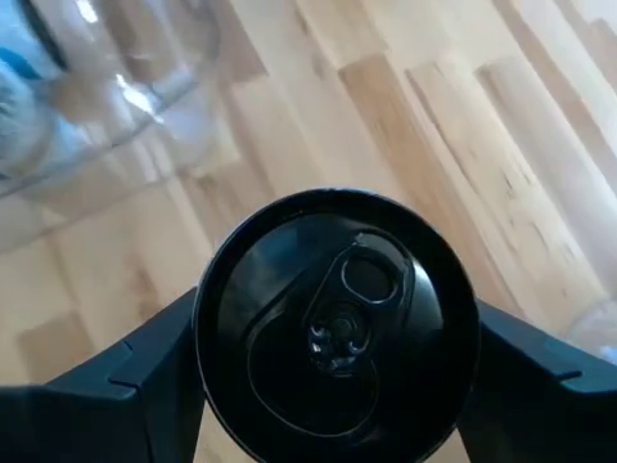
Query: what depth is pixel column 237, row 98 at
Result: The camera is 11.3 inches from pixel column 237, row 98.
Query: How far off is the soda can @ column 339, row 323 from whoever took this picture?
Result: 3.2 inches.
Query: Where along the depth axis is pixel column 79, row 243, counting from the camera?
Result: Estimated at 10.2 inches.
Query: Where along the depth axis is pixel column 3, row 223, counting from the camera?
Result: That's 10.1 inches.
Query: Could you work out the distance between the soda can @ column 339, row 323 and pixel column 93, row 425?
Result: Straight line: 1.9 inches.
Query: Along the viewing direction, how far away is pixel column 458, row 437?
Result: 10.2 inches.
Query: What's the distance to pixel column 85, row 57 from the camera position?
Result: The camera is 11.1 inches from pixel column 85, row 57.
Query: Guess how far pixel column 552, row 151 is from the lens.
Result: That's 11.9 inches.
